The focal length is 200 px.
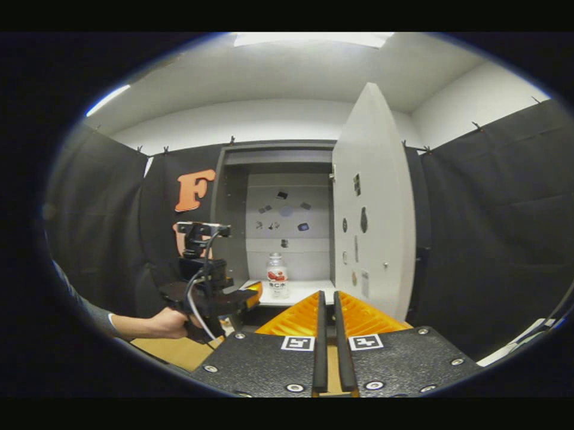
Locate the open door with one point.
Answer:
[371,203]

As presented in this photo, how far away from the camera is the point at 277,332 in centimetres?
7.9

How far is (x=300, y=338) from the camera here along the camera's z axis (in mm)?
65

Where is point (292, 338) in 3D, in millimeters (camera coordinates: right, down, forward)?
(-1, 59, 66)

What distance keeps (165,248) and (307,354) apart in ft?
2.800

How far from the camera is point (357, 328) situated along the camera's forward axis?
0.076 meters

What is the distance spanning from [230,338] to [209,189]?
694 mm

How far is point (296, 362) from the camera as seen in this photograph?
0.164ft

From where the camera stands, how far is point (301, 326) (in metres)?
0.085

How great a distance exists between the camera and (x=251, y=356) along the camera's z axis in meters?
0.053

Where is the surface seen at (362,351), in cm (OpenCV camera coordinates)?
(2.5, 5.9, 5.0)

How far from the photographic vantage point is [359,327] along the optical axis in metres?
0.076

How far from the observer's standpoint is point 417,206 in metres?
0.677
